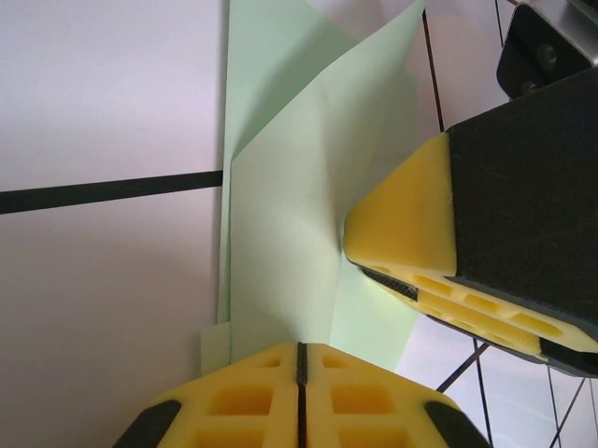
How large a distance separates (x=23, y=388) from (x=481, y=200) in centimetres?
9.6

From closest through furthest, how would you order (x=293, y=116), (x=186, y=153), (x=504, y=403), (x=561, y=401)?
(x=186, y=153)
(x=293, y=116)
(x=504, y=403)
(x=561, y=401)

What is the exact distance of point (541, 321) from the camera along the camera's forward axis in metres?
0.082

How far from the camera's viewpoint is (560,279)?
2.65 inches

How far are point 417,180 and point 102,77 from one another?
7.5cm

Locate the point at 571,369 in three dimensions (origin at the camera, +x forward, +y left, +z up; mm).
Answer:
(109, -82, -43)

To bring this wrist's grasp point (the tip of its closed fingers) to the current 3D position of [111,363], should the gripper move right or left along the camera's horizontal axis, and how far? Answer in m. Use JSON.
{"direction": "left", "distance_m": 0.040}

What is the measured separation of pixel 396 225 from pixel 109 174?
0.219 ft

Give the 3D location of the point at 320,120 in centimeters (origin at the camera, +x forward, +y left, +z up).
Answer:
(12.0, -0.7, 3.4)

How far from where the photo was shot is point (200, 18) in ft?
0.309

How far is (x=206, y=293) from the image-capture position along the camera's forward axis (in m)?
0.090

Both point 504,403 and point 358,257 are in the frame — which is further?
point 504,403

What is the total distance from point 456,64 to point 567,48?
0.252 feet

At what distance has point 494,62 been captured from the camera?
22.8 cm

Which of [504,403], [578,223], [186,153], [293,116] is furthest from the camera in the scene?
[504,403]

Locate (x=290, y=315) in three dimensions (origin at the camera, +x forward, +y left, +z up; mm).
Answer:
(107, 2, -26)

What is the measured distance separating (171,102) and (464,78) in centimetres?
16.9

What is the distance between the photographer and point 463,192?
0.082 meters

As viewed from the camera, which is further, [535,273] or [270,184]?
[270,184]

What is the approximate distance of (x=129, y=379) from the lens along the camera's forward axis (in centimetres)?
7.7

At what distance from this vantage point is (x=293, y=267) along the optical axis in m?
0.109

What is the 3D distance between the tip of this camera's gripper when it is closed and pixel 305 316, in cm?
1.8

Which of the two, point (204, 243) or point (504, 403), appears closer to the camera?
point (204, 243)

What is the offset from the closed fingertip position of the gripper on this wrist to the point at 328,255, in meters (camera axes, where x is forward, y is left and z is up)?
(0.024, -0.009, 0.025)

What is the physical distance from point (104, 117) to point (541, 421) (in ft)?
0.960

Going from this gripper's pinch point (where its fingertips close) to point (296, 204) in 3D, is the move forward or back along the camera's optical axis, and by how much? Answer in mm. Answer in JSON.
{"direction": "forward", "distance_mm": 17}

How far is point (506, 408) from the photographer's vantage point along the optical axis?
20.1cm
